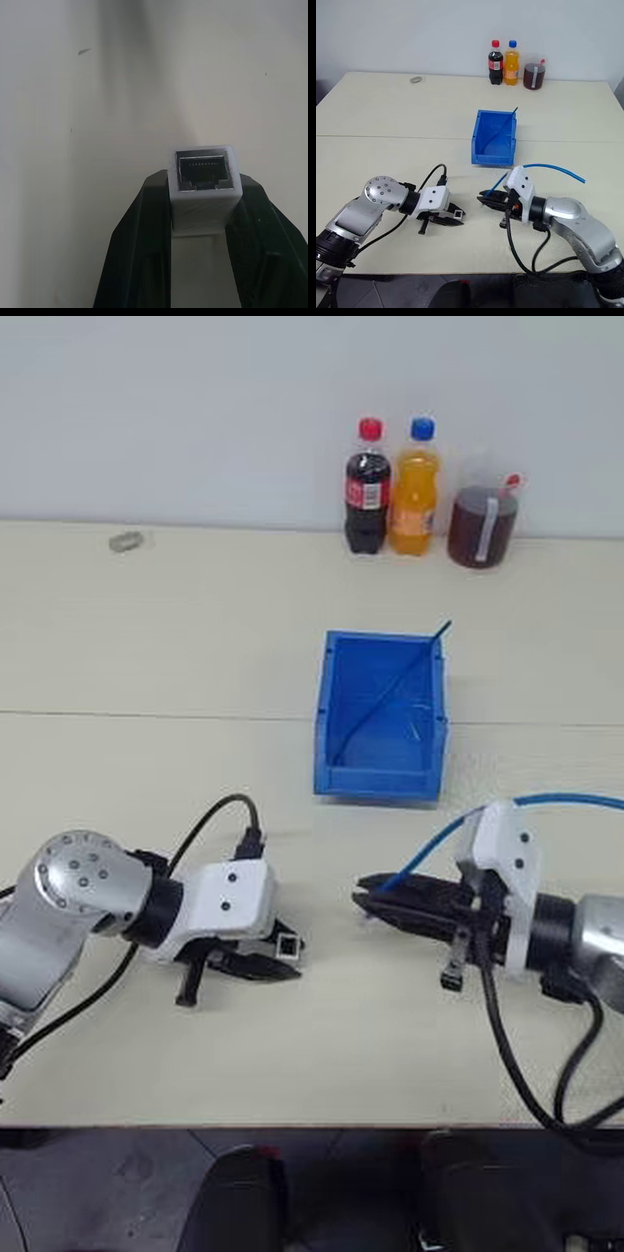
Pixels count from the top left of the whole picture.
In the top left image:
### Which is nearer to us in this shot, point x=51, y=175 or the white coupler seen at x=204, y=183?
The white coupler seen at x=204, y=183

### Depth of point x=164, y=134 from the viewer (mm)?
About 121 mm

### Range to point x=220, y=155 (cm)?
About 7.5 cm

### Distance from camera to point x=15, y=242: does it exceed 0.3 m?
No

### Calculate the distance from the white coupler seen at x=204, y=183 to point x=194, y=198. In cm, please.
About 0.5 cm

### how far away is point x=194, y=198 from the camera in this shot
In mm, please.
About 70 mm

